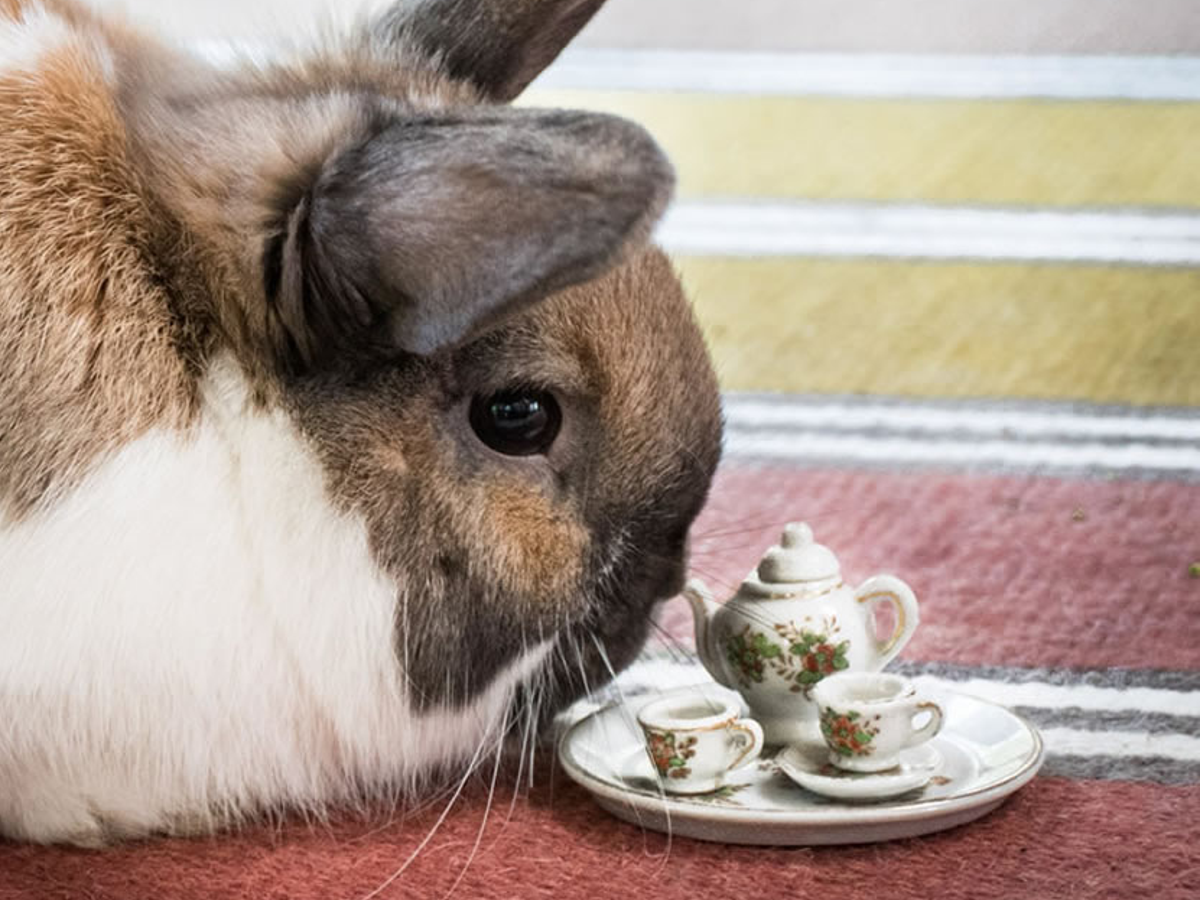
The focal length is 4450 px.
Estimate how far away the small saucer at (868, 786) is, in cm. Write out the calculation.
Opposite edges: (775, 765), (940, 768)
Real size ≈ 2.6 cm
Size in the image = √((940 − 775)² + (768 − 765)²) = 165 px
Distance = focal length × real size / size in the image = 4450 × 2.6 / 165 = 70.1 cm
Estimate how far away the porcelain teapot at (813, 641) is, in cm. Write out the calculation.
Opposite edges: (751, 713), (910, 588)
Real size ≈ 3.3 cm
Size in the image = √((910 − 751)² + (713 − 588)²) = 202 px
Distance = focal length × real size / size in the image = 4450 × 3.3 / 202 = 72.7 cm
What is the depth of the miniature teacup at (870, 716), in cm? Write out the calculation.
Opposite edges: (817, 717), (944, 717)
Real size ≈ 2.0 cm
Size in the image = 944 − 817 = 127 px
Distance = focal length × real size / size in the image = 4450 × 2.0 / 127 = 70.1 cm
